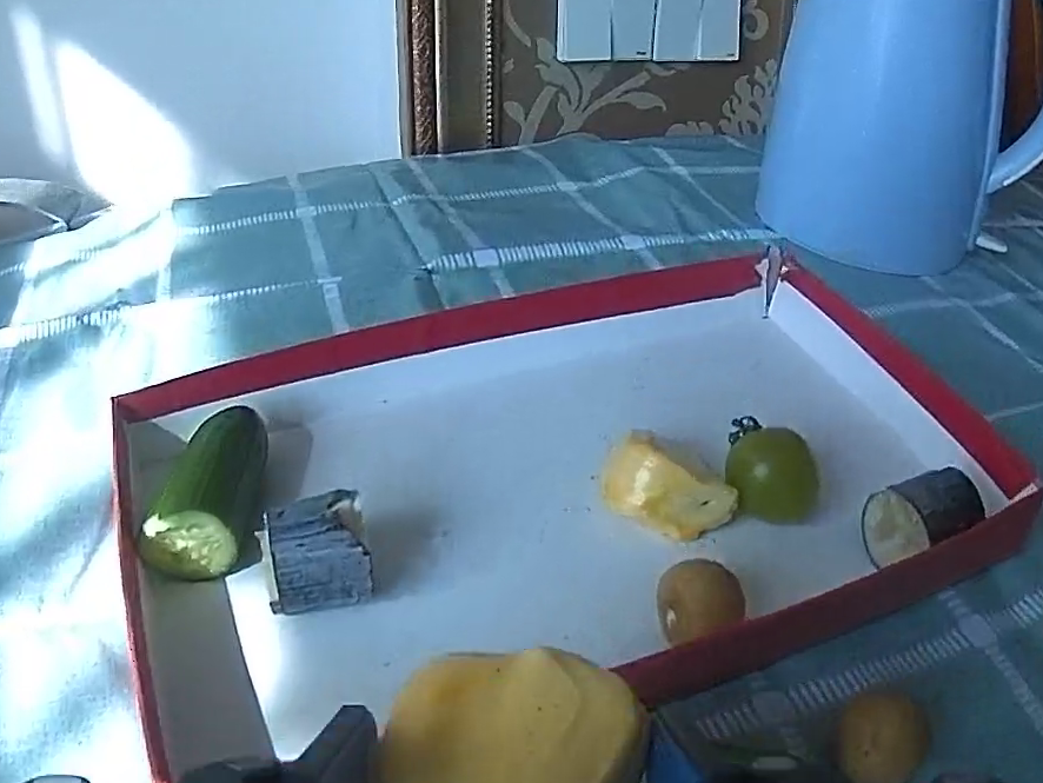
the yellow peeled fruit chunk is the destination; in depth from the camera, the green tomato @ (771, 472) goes closer
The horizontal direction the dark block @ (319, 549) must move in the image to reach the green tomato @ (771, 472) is right.
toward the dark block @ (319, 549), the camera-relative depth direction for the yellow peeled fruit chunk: farther
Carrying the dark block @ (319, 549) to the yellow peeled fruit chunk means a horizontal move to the right in the frame.
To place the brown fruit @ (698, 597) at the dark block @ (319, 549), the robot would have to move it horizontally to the left in the image.
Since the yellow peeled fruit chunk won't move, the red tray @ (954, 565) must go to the left in the image to meet it.
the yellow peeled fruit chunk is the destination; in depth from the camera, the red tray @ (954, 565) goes closer
